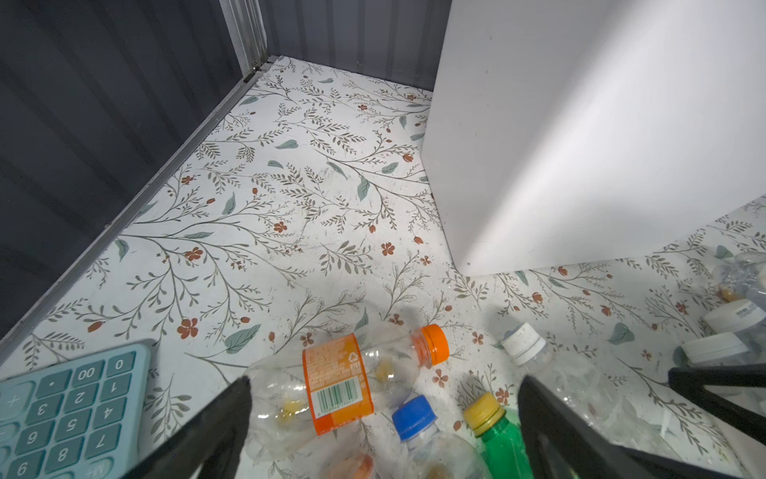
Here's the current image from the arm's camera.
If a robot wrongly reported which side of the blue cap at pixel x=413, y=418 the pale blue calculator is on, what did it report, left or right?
right
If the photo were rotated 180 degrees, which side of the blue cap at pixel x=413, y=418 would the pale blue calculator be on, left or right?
right
